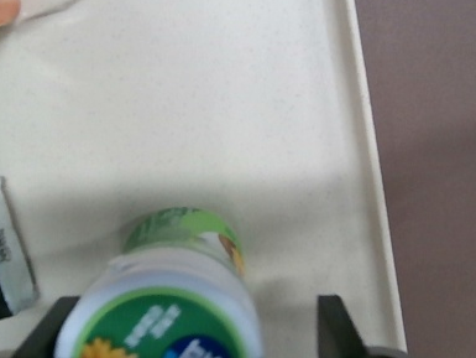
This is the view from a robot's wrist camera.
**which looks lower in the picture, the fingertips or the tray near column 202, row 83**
the fingertips

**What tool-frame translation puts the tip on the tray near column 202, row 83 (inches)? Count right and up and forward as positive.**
[-0.2, +2.8, +2.1]

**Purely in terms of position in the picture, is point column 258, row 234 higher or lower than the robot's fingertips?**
higher

